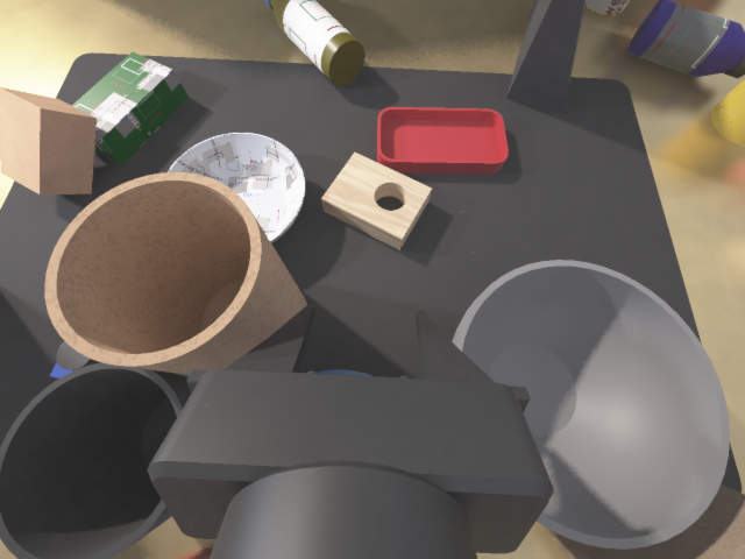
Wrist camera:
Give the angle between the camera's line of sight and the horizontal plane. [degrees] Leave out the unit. 70
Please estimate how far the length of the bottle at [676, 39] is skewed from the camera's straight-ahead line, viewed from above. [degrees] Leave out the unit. 64
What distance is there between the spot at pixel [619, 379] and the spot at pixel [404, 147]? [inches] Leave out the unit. 10.9
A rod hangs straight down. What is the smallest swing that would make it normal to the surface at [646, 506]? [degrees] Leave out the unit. 79
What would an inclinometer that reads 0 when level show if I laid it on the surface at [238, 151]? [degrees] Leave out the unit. 52
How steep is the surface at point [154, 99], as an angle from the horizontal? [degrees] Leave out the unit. 90
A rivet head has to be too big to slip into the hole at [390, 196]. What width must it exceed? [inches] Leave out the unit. 1.2
